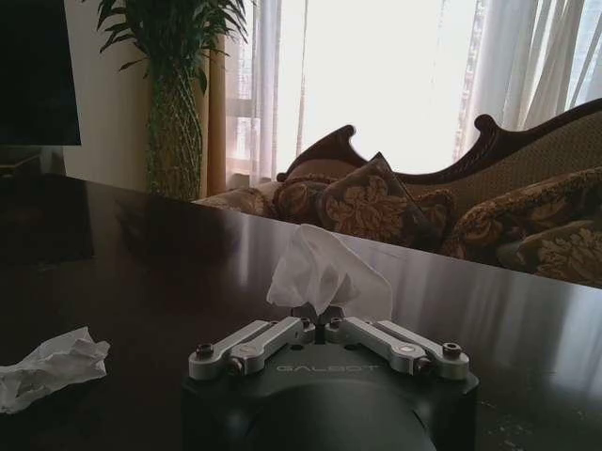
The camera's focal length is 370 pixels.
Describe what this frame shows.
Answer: A gripper holds a crumpled white tissue over a dark glossy table, with a patterned sofa, a tall plant and a bright curtained window behind.
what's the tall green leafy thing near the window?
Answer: A potted-style plant with bundled stalks
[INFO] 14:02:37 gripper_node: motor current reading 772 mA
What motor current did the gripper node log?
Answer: 772 mA
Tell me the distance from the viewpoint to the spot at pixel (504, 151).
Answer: 1.38 meters
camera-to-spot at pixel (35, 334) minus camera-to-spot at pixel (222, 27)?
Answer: -1.74 meters
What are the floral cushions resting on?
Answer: The floral cushions are on the sofa with the curved wooden back.
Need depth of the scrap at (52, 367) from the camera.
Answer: 0.17 meters
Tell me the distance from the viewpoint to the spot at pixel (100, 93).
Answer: 2.35 meters
